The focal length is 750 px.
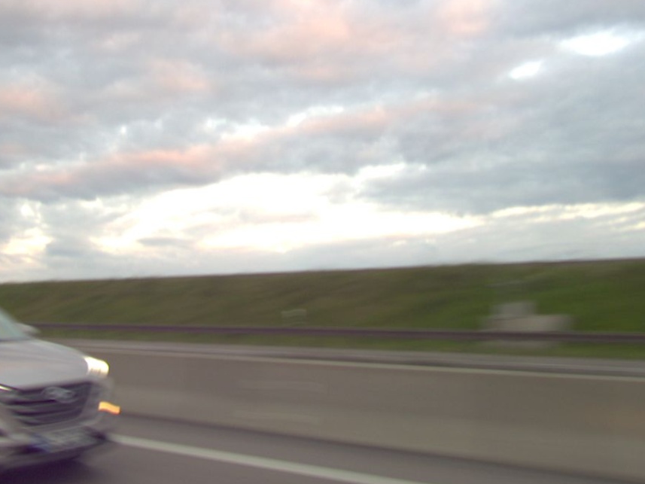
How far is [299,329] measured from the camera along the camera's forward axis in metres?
29.0

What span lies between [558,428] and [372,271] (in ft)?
100

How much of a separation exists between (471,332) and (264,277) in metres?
13.4

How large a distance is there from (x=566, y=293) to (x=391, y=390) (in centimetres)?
2401

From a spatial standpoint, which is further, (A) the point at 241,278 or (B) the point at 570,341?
(A) the point at 241,278

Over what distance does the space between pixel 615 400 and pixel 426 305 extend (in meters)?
25.7

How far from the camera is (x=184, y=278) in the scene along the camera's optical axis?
42.8 meters

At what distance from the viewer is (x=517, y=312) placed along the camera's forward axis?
1115 inches

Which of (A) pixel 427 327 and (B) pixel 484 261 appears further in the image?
(B) pixel 484 261

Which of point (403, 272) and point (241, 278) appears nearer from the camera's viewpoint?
point (403, 272)

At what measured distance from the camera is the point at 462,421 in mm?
7192

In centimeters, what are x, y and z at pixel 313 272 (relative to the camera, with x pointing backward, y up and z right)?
(-3872, -149, -54)

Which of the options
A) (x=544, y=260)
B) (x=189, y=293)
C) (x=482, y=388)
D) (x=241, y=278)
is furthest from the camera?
(x=241, y=278)

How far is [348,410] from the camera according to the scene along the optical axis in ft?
25.4

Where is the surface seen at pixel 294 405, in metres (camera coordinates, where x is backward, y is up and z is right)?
(-8.13, -1.72, -0.30)

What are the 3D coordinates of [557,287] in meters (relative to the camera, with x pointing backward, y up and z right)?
(-30.88, -1.77, 8.64)

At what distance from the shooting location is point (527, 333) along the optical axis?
29417 mm

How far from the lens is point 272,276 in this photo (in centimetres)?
3938

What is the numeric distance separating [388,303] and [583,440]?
1054 inches

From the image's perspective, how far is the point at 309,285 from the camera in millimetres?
36898

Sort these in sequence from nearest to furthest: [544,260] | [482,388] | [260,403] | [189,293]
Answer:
[482,388] < [260,403] < [544,260] < [189,293]

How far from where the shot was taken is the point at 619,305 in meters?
28.9

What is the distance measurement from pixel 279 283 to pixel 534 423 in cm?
3153
